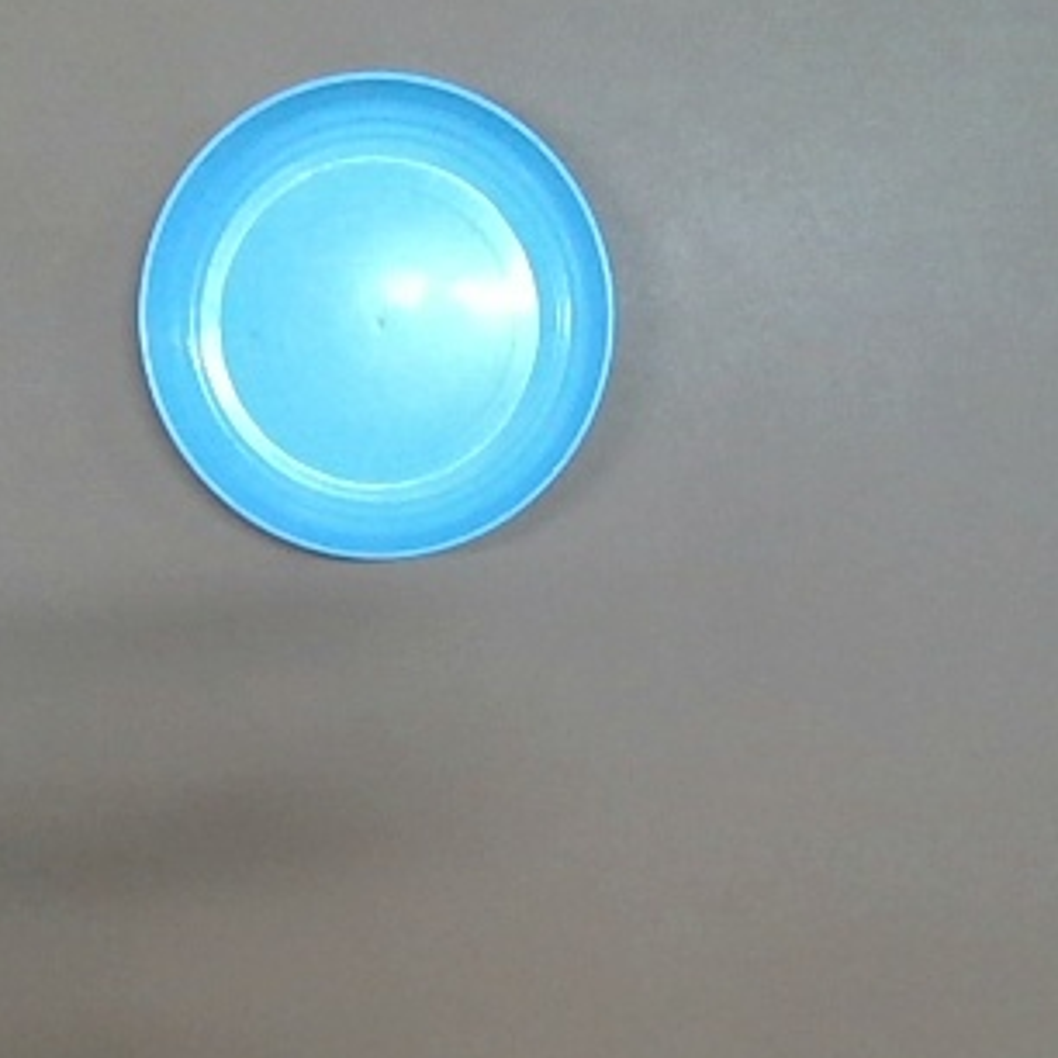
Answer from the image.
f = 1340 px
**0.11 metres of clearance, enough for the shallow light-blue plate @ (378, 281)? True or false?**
False.

